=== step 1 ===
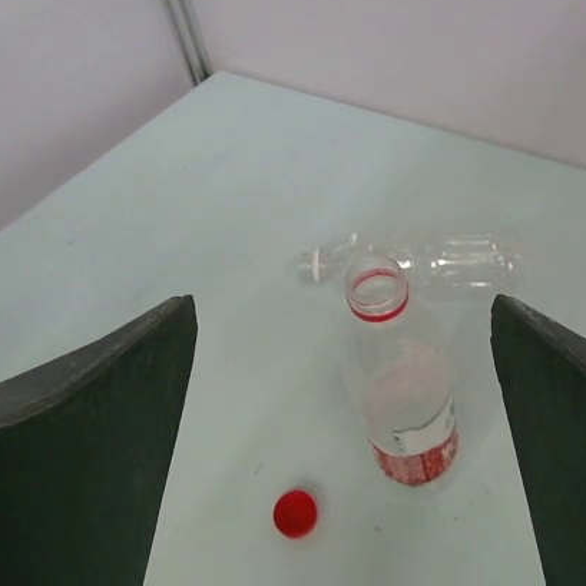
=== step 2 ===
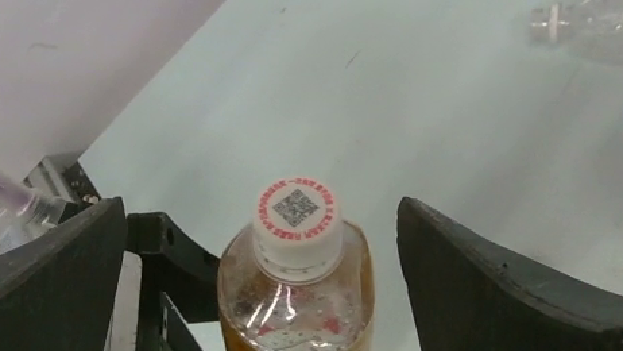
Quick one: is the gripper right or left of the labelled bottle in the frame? Left
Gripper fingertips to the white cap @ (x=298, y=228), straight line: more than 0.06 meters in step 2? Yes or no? No
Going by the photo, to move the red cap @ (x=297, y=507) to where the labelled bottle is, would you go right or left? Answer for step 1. Right
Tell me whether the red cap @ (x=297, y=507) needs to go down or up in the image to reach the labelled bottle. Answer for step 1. Up
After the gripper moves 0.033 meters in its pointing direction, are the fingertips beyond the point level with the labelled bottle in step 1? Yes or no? No
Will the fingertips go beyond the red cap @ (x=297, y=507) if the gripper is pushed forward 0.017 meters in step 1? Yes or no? No
